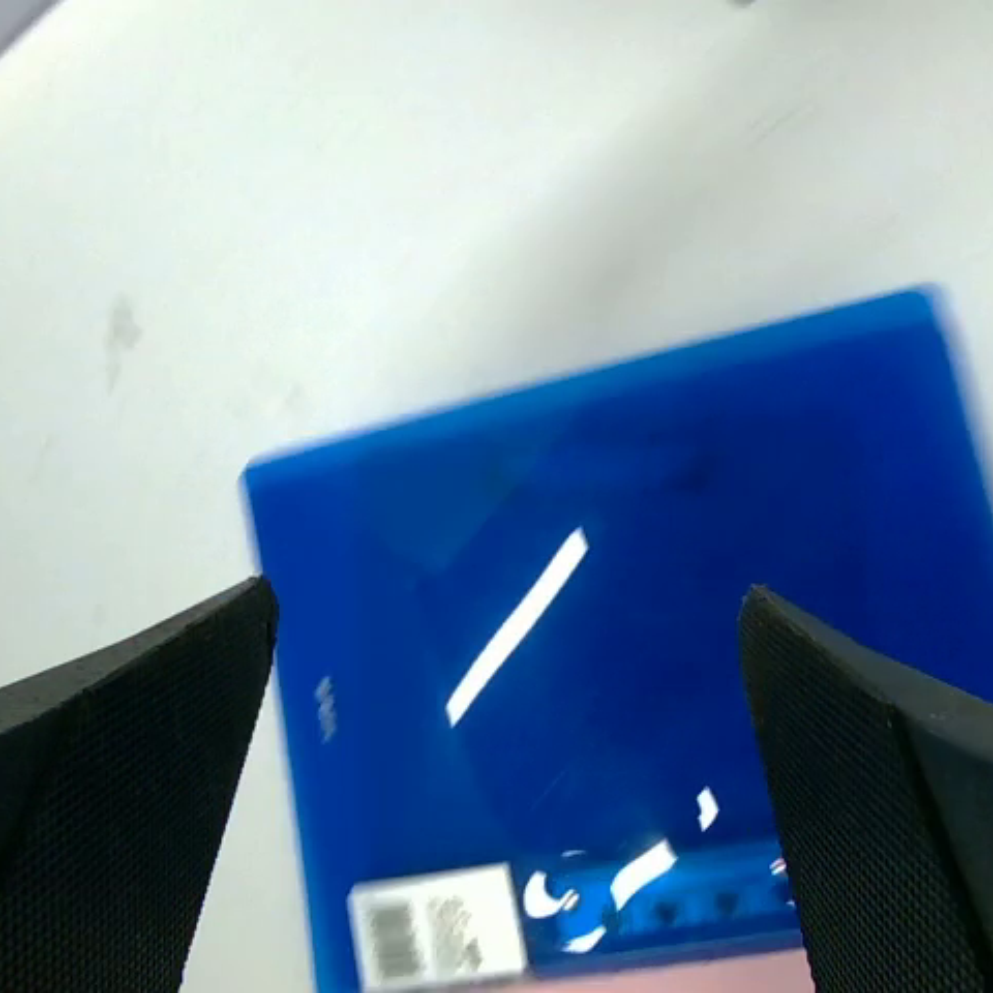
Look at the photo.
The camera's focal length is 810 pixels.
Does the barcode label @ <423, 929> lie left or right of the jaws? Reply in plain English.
With respect to the fingers, the barcode label @ <423, 929> is located on the left.
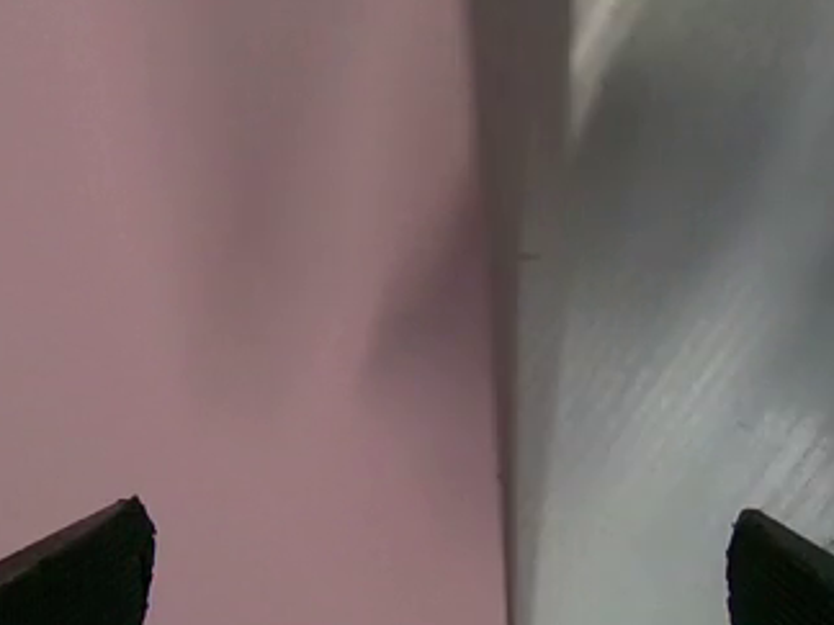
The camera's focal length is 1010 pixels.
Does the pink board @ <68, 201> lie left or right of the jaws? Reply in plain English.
With respect to the fingers, the pink board @ <68, 201> is located on the left.
